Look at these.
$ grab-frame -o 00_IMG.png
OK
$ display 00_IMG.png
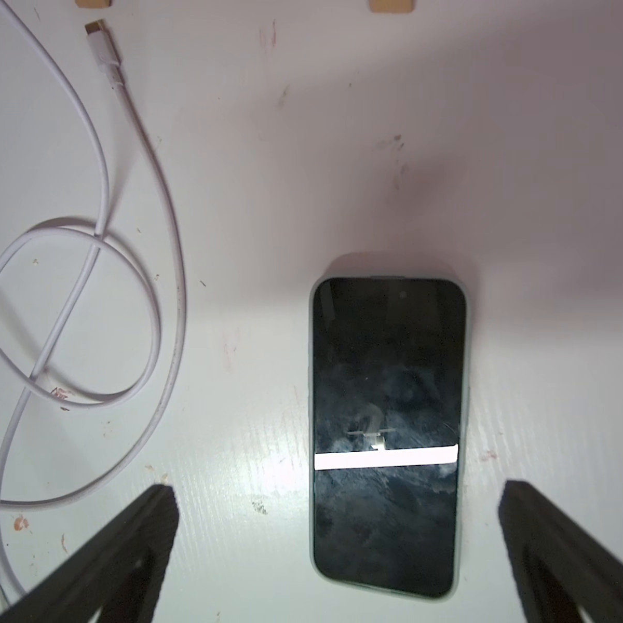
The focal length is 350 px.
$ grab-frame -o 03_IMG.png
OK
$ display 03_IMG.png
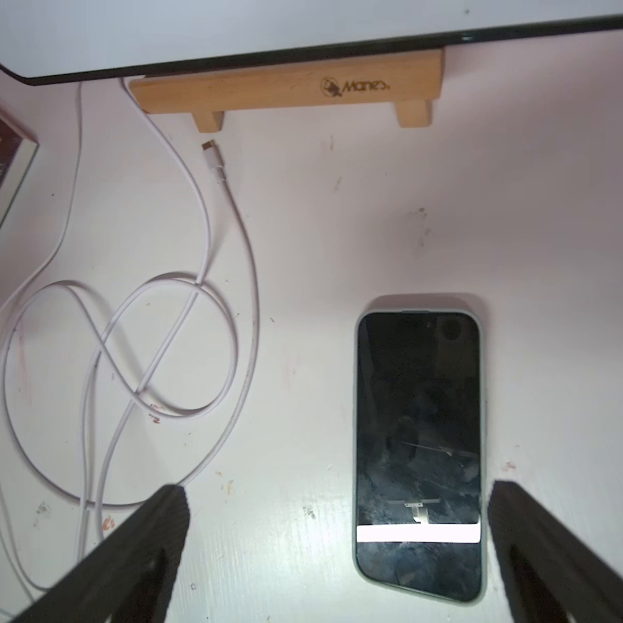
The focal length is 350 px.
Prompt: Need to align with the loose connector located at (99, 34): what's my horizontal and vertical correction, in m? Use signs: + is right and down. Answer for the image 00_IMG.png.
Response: (-0.13, -0.13)

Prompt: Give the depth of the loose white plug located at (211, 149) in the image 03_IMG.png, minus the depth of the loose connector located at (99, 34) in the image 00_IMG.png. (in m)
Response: 0.08

